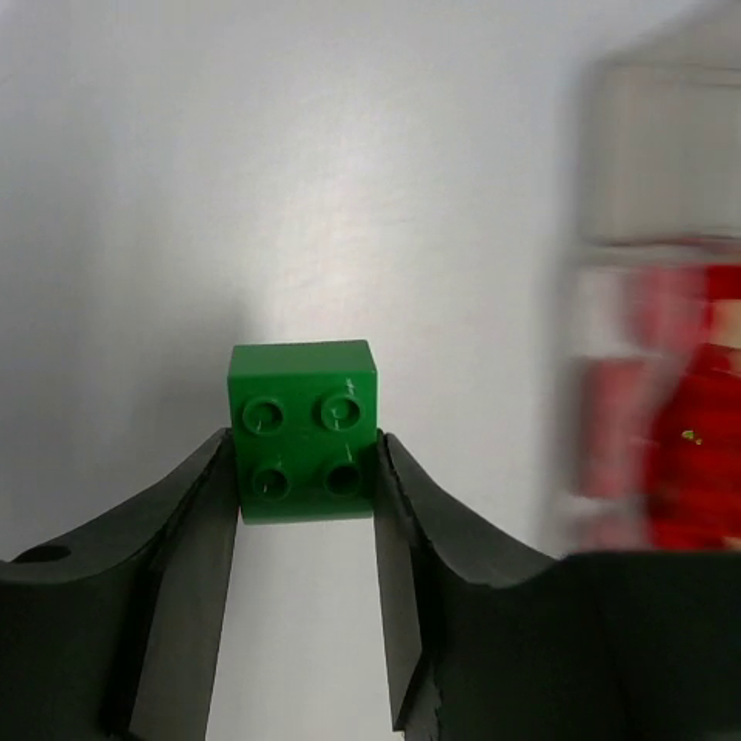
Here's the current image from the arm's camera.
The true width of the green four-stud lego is 32 mm.
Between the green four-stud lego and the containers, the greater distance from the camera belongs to the containers.
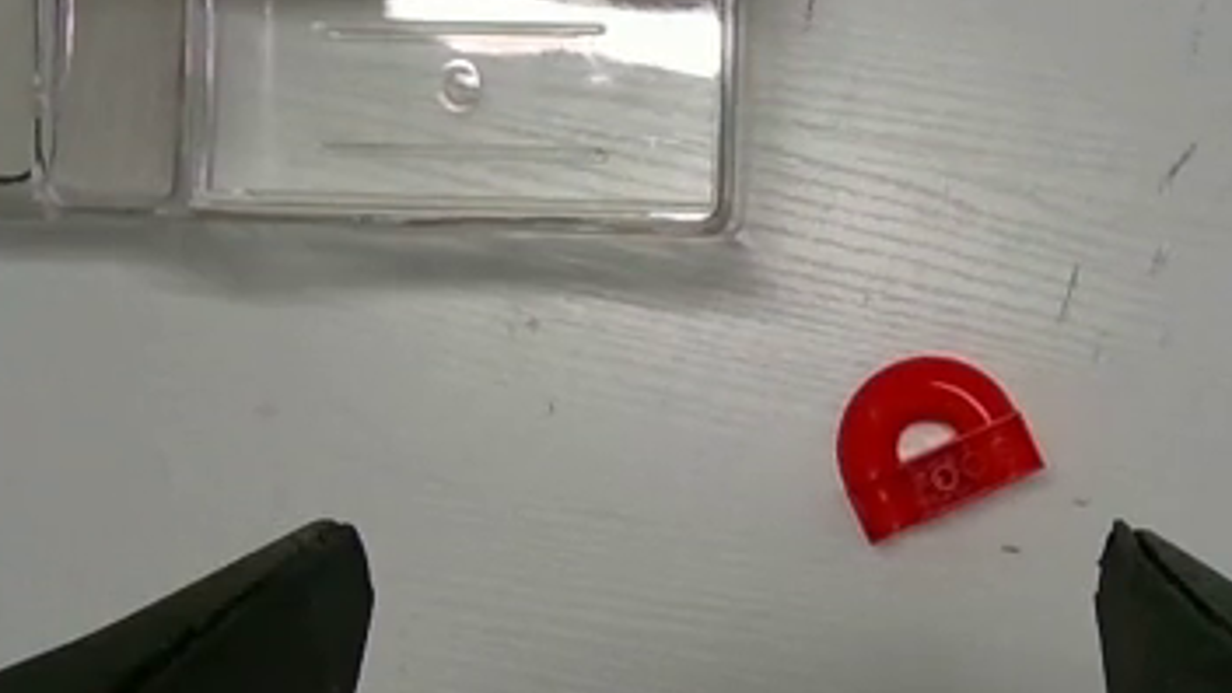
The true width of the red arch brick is 48 mm.
